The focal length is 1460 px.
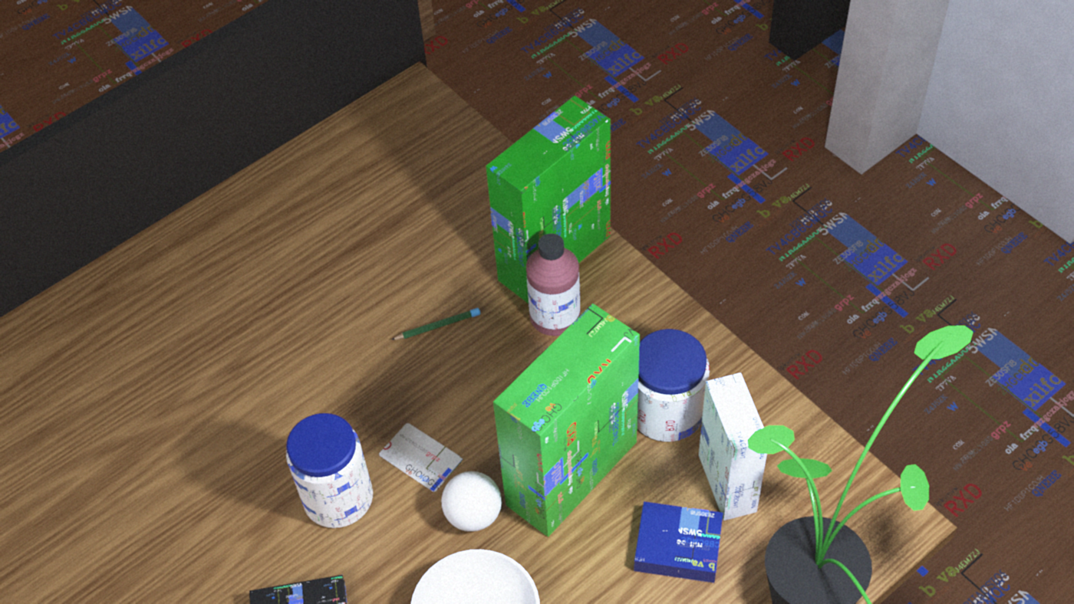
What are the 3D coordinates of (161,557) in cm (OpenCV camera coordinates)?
(-42.3, 28.8, 164.7)

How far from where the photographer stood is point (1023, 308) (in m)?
2.793

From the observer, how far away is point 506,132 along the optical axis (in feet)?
10.210

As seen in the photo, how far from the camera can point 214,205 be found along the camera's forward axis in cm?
194.8

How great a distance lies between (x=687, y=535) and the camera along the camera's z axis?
1.606 meters

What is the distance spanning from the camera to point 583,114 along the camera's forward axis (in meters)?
1.715

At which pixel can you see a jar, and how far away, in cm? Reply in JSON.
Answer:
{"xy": [670, 385], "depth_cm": 161.8}

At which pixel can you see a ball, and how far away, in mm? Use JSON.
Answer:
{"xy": [471, 501], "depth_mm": 1602}

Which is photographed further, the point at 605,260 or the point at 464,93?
the point at 464,93

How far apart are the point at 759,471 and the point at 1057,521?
118.1cm

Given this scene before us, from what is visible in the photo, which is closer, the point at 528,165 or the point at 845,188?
the point at 528,165

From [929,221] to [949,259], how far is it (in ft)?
0.323

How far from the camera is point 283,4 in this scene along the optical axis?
1.843 m

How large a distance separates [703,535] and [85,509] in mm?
709

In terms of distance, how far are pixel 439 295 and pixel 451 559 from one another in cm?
38.7

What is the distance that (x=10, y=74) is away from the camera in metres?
3.277

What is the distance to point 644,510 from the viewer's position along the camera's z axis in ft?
5.336

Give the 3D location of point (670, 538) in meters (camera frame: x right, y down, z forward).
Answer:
(0.146, 0.260, 1.605)

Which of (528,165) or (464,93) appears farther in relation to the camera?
(464,93)
